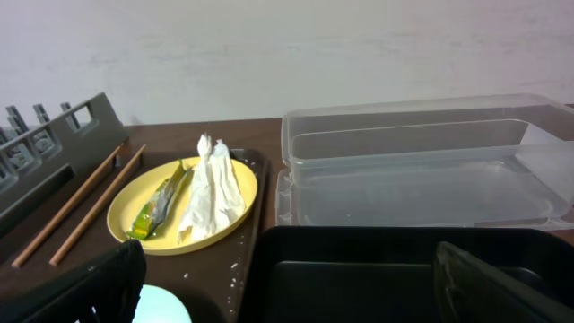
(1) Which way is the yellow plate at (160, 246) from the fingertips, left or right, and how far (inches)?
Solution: left 5.5 in
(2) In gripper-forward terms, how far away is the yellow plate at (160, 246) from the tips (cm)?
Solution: about 17.9 cm
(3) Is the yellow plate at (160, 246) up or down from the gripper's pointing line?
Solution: down
